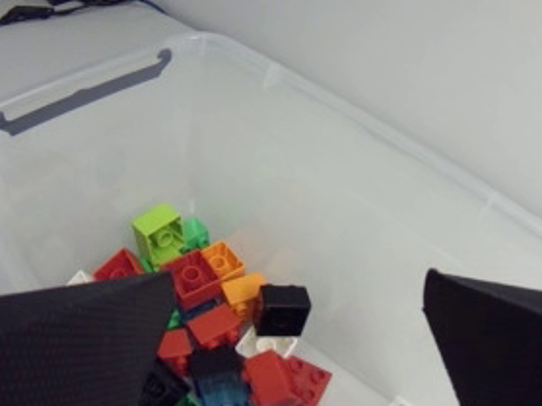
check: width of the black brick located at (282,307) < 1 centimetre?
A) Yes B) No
B) No
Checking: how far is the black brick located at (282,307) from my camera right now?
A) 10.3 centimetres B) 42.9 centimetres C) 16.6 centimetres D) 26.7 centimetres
D) 26.7 centimetres
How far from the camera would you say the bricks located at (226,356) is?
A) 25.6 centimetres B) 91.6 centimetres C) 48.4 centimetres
A) 25.6 centimetres
